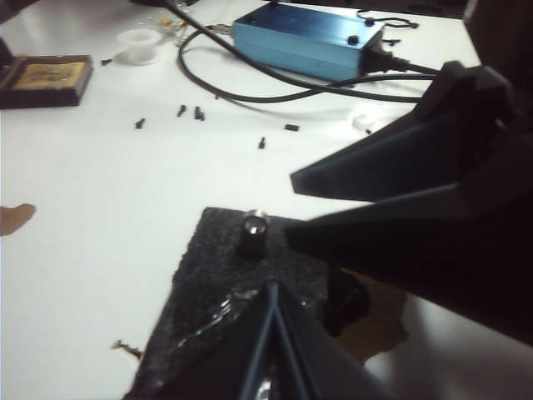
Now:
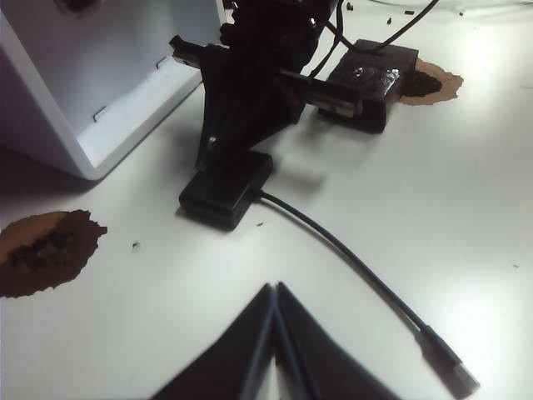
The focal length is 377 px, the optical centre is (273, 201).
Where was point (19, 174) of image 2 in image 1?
out of view
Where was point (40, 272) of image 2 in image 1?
out of view
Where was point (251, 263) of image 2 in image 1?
out of view
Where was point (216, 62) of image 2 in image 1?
out of view
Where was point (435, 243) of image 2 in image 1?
out of view
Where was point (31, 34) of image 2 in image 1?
out of view
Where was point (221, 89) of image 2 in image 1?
out of view
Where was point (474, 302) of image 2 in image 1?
out of view
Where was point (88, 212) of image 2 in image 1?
out of view
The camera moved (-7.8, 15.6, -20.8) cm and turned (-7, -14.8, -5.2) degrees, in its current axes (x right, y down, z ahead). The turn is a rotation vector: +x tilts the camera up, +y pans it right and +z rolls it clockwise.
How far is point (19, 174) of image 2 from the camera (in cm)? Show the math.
Match in image 1: out of view, so can't triangulate
Depth ≈ 38.0 cm
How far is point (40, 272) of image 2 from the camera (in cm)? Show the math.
Match in image 1: out of view, so can't triangulate
Depth ≈ 30.4 cm
